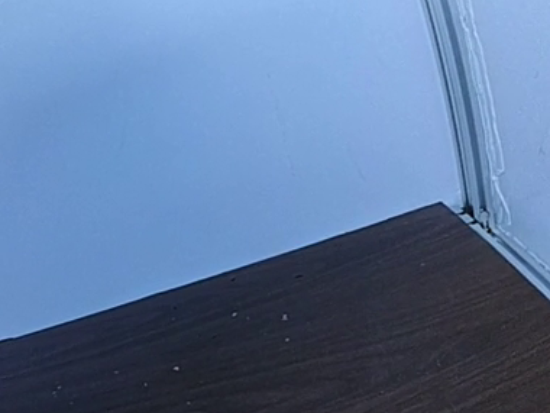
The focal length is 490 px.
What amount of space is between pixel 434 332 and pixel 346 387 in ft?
0.286

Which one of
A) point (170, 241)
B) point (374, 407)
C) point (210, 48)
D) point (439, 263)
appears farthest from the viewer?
point (170, 241)

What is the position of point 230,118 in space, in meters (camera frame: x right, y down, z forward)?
(-0.047, -0.097, 0.530)

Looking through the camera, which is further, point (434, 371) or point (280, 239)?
point (280, 239)

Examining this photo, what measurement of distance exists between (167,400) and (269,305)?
14.6 centimetres

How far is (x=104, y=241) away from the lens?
559 mm

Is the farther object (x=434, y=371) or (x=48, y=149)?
(x=48, y=149)

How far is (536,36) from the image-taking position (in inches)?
14.53

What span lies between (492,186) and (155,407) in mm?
441

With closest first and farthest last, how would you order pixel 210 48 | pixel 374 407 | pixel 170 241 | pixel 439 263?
pixel 374 407 → pixel 439 263 → pixel 210 48 → pixel 170 241

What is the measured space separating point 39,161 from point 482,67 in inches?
19.86

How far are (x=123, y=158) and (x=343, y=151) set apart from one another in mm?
248

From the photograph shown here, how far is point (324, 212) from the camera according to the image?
1.882 ft

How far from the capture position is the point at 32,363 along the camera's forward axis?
50.9cm

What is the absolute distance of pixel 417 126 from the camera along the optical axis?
0.553 metres

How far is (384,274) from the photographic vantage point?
47.4 centimetres

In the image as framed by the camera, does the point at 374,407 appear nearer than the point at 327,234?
Yes

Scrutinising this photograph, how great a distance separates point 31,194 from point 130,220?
0.127 meters

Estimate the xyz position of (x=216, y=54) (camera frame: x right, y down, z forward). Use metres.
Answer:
(-0.060, -0.163, 0.506)

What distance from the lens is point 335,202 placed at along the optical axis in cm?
57.1

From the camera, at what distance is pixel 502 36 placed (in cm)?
42.4

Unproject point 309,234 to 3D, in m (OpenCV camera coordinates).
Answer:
(0.040, 0.032, 0.579)

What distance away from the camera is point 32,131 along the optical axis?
20.07 inches
